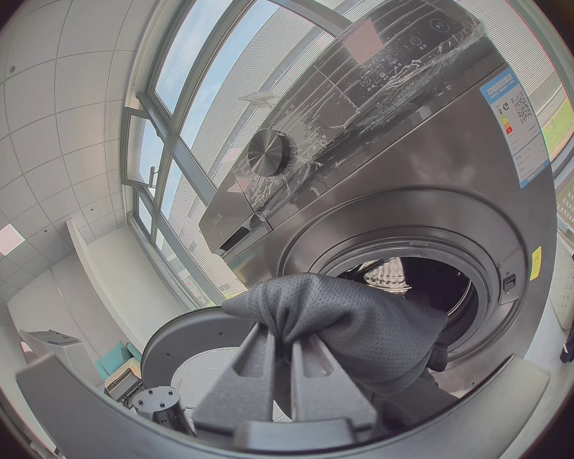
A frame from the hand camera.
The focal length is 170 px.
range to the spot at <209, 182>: 5 feet
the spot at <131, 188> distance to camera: 8 feet
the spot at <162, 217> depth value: 7 feet
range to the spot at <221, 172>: 4 feet
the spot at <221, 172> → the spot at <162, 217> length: 6 feet
